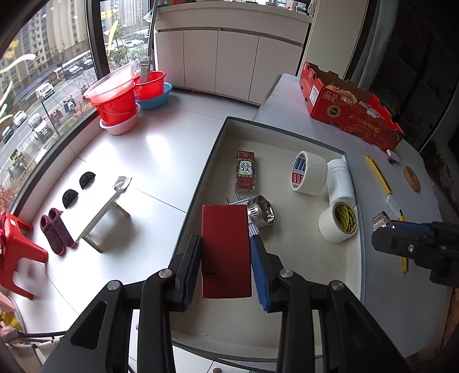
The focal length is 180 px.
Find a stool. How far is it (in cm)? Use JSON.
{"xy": [100, 212], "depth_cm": 56.3}
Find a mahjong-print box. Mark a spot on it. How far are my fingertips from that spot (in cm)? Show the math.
Where the fingertips would meet: at (224, 241), depth ≈ 13.1 cm
Mahjong-print box: at (245, 172), depth ≈ 22.0 cm
Forward = object depth − fingertip depth = 22.0 − 13.1 = 8.9 cm
Right of the fingertips ≈ 2.6 cm
Down from the fingertips ≈ -6.4 cm
Distance = √(forward² + right² + down²) = √(8.9² + 2.6² + (-6.4)²) = 11.3 cm
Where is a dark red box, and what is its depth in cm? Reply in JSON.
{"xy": [226, 250], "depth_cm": 11.5}
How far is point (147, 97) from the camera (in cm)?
110.4
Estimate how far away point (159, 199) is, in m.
0.81
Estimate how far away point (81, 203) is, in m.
0.55
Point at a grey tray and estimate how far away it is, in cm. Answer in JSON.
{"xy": [298, 258], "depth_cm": 17.8}
